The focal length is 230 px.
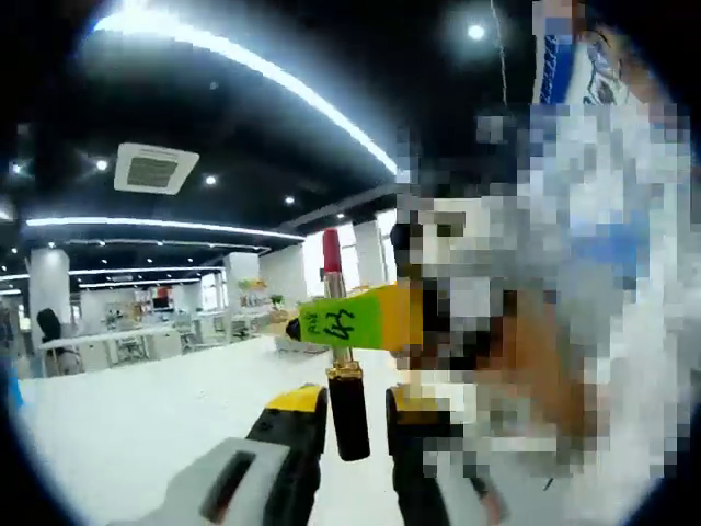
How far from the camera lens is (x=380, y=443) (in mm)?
281
